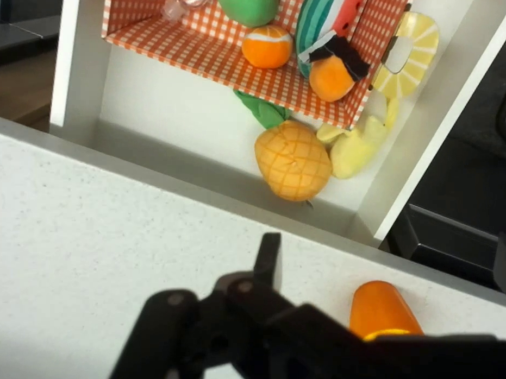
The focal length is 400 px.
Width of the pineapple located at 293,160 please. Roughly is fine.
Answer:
around 82 mm
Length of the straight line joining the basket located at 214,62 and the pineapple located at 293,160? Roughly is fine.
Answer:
around 134 mm
